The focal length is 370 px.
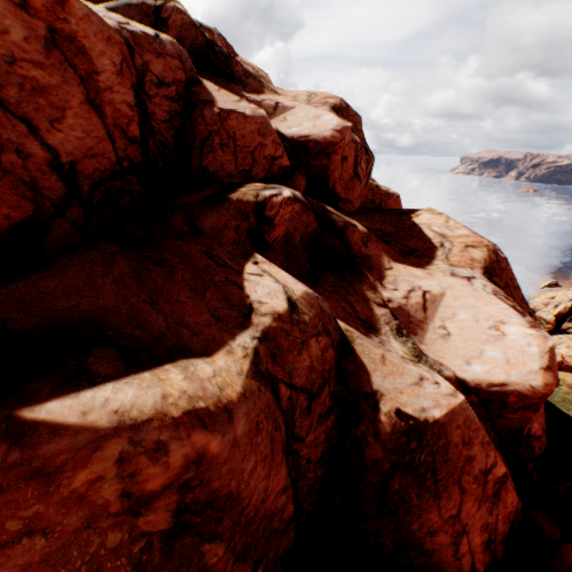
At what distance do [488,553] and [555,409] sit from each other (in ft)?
64.9

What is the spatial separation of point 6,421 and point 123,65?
1543 cm

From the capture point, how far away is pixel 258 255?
46.4 feet

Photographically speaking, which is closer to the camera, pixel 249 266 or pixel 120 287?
pixel 120 287

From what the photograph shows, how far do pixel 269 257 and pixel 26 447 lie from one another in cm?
1111

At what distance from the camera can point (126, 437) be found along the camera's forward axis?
587 cm

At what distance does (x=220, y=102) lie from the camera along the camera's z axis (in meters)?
18.3

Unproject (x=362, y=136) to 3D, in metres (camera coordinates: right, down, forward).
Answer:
(5.88, -11.66, 28.42)

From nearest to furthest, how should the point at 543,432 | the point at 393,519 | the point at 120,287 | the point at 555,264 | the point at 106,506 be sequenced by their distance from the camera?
the point at 106,506
the point at 120,287
the point at 393,519
the point at 543,432
the point at 555,264

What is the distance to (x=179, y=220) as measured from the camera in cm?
1437

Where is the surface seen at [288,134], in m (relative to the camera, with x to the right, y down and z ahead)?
(0.07, -8.99, 21.33)

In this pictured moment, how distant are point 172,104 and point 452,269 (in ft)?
54.6

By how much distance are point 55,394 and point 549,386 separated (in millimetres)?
16541

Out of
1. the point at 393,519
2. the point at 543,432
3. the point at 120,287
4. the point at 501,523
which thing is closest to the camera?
the point at 120,287

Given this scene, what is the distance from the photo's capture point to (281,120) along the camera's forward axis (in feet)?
74.5

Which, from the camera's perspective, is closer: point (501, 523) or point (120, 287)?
point (120, 287)

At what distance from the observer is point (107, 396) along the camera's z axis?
614 cm

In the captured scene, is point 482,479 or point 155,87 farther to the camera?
point 155,87

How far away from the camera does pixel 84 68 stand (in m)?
13.3

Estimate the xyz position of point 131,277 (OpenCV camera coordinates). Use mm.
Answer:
(-4470, -251, 10277)

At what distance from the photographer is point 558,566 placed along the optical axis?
45.9 ft

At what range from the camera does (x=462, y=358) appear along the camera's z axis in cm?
1566

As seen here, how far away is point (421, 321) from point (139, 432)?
45.4ft
